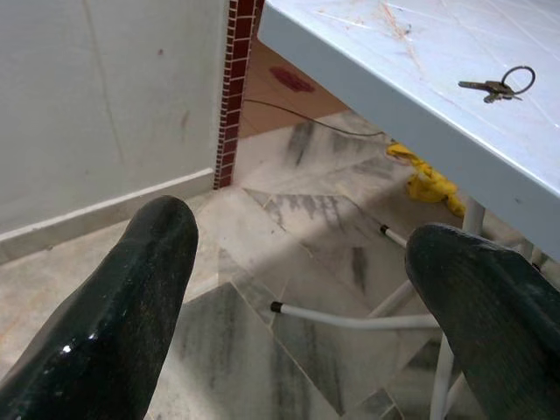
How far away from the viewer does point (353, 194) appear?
1296mm

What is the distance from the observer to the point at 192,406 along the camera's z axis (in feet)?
2.488

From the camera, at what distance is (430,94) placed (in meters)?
0.294

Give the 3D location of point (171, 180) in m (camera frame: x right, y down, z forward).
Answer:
(-0.321, -0.083, 1.045)

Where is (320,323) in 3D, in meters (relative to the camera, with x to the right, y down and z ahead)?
(0.103, 0.298, 0.925)

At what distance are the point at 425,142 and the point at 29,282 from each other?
947 mm

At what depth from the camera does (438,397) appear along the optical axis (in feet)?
2.224

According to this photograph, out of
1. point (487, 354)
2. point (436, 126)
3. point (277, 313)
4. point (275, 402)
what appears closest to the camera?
point (487, 354)

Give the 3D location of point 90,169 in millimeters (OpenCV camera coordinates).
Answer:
(-464, -97, 862)

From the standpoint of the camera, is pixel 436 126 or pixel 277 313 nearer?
pixel 436 126

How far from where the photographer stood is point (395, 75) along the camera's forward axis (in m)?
0.306

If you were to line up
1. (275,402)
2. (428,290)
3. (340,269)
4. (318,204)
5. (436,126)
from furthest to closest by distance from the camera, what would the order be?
(318,204), (340,269), (275,402), (436,126), (428,290)

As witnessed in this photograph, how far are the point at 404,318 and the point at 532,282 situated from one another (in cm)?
74.4

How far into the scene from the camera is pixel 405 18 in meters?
0.423

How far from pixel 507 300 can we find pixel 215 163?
107.9 cm

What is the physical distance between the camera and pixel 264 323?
89.8 cm

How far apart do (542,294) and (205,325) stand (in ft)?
2.891

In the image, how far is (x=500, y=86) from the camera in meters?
0.329

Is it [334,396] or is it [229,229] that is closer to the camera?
[334,396]

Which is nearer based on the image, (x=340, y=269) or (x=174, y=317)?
(x=174, y=317)

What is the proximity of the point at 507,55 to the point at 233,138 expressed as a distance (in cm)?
76.5

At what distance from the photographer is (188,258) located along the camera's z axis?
95 millimetres

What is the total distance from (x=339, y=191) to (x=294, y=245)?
32.5 cm
